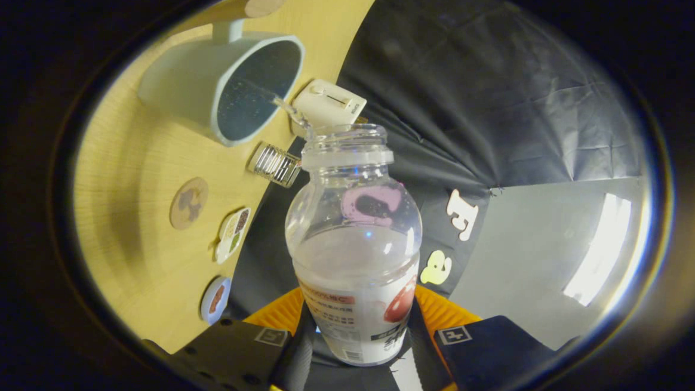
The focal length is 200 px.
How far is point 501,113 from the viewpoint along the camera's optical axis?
1.950 feet

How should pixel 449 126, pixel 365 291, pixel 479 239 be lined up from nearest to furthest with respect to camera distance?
pixel 365 291, pixel 449 126, pixel 479 239

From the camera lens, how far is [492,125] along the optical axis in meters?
0.685

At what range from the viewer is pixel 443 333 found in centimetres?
5.6

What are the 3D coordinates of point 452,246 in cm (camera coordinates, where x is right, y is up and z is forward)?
(67.6, -37.4, 110.1)

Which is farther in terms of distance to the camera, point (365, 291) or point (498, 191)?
point (498, 191)

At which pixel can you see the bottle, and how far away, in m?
(355, 246), 0.075 m

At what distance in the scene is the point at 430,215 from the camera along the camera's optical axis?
104.2 centimetres

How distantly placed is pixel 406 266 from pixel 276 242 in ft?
2.533

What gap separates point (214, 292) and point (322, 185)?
0.467 meters

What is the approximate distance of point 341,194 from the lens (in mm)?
80

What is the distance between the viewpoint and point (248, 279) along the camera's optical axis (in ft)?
2.253

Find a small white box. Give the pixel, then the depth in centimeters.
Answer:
(328, 104), 39.2 centimeters

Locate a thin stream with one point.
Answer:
[288, 108]

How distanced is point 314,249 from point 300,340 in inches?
2.17

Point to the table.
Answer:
(140, 222)

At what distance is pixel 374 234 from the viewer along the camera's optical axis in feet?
0.248

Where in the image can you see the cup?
(229,84)

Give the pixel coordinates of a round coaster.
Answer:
[188,203]

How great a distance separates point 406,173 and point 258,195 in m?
0.747

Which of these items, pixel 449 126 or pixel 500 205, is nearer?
pixel 449 126

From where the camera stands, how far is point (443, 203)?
3.574ft

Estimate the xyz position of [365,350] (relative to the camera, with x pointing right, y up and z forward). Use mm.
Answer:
(8, -113, 86)
